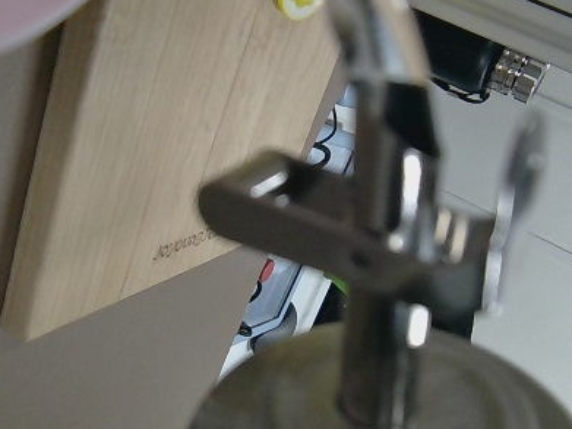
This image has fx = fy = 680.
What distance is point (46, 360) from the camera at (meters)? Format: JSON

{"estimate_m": 0.352}

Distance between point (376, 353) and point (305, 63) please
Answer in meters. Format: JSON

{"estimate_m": 0.294}

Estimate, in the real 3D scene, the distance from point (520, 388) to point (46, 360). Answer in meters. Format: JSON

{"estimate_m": 0.260}

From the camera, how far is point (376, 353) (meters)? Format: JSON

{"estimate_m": 0.150}

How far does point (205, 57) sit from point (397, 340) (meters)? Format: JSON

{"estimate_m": 0.205}

